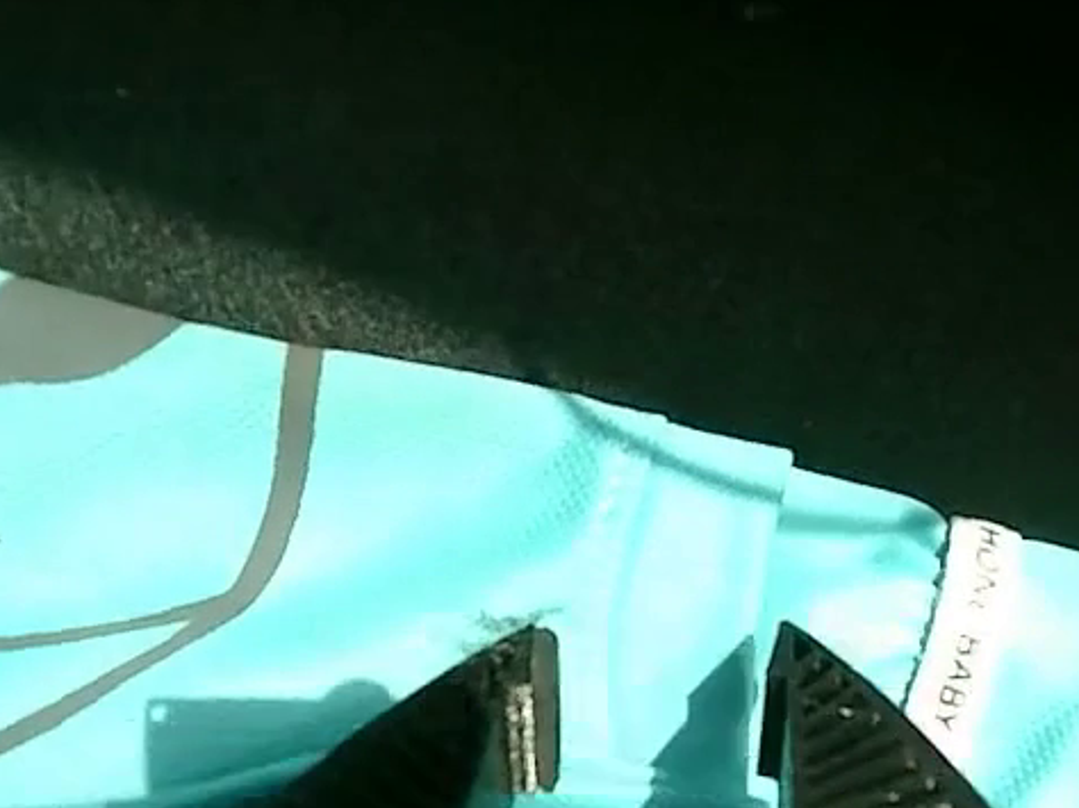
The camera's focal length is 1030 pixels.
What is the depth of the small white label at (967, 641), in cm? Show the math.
Real span ≈ 1.1 cm
Opposite edges: (930, 632), (1001, 650)
Apparent span = √((1001 − 930)² + (650 − 632)²) = 73 px
Distance from the camera = focal length × real span / apparent span = 1030 × 1.1 / 73 = 15.5 cm
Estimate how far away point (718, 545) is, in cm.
15.2
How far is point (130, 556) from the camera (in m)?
0.146
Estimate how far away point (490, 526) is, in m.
0.150
